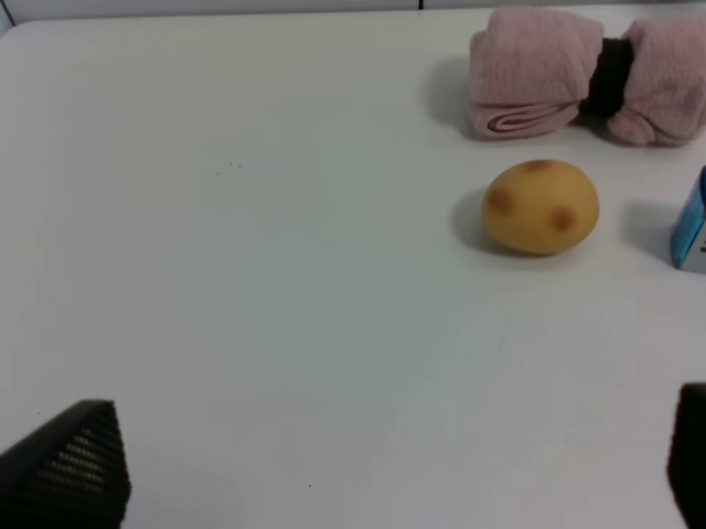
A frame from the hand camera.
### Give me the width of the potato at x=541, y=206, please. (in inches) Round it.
I'd say 3 in.

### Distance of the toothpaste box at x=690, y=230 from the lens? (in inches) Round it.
Roughly 17 in from the viewpoint.

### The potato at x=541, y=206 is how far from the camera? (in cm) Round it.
About 43 cm from the camera.

